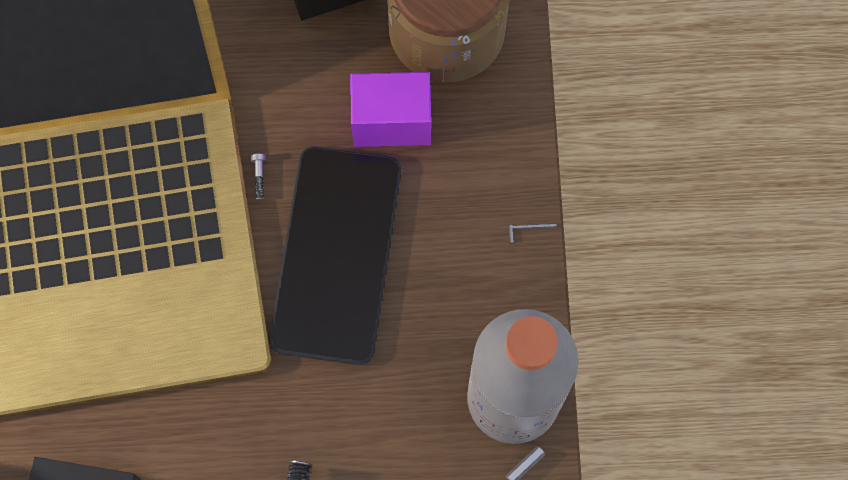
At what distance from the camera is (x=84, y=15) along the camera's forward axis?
42.69 inches

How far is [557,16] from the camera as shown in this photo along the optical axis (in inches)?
86.72

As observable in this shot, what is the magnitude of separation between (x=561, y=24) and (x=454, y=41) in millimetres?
1100

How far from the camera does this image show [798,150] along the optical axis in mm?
2153

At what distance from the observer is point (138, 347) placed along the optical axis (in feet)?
3.720

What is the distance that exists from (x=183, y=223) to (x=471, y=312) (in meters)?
0.215

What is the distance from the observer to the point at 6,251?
1152 mm

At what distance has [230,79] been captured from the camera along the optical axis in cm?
120.0

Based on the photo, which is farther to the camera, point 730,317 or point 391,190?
point 730,317

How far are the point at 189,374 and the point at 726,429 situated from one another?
1.084 metres

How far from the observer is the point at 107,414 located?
1.133 metres

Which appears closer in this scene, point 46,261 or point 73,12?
point 73,12

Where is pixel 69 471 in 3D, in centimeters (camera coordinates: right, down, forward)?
(-23.9, 15.6, 109.3)

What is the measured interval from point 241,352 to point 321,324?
59 millimetres

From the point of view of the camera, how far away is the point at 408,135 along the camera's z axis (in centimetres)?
116.4

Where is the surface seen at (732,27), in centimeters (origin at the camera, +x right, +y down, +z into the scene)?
(41.9, -28.9, 219.9)
